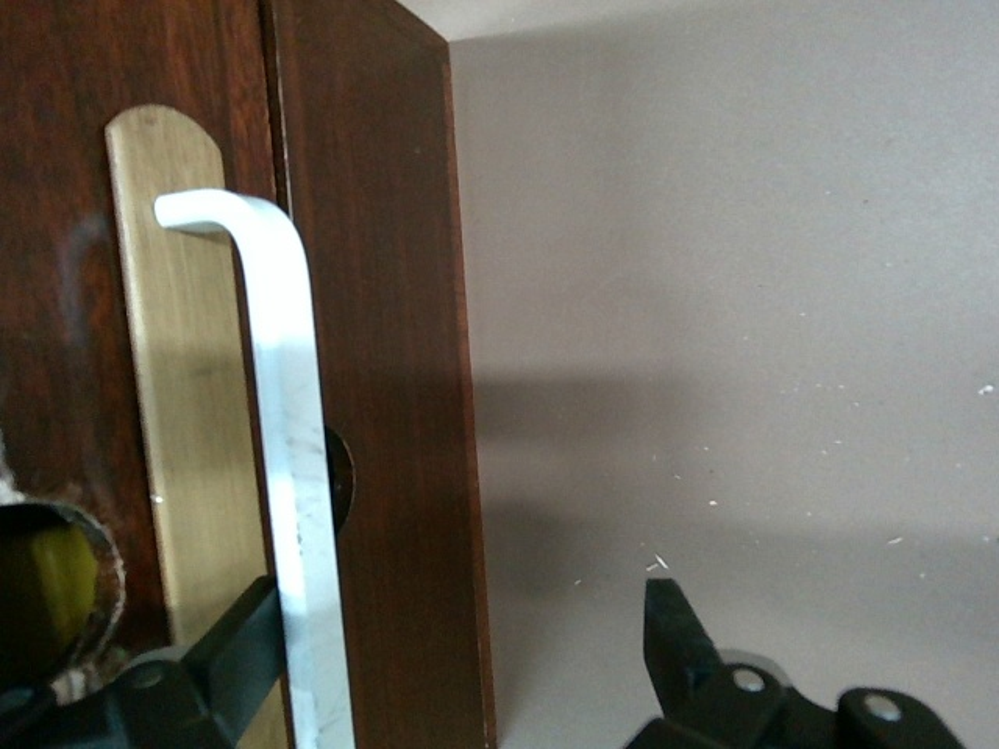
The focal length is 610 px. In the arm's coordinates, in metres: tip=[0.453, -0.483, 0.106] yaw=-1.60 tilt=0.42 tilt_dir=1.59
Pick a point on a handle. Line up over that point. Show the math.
Handle: at (272, 253)
Spot straight below the gripper: (586, 493)
Error right in the image ≈ -0.025 m
Error up in the image ≈ 0.093 m
Image right, in the arm's axes = (cos(yaw), sin(yaw)) = (cos(-1.60), sin(-1.60)) = (-0.029, -1.000)
Image up, in the arm's axes = (-sin(yaw), cos(yaw)) = (1.000, -0.029)
Move = error right · image right + error up · image up = -0.025 · (-0.029, -1.000) + 0.093 · (1.000, -0.029) = (0.094, 0.022) m
Goal = tip + move = (0.453, -0.483) + (0.094, 0.022) = (0.547, -0.461) m
Length of the move = √(0.094² + 0.022²) = 0.097 m
Lined up to begin with (within 0.02 m)? 0.097 ≥ 0.02, so no
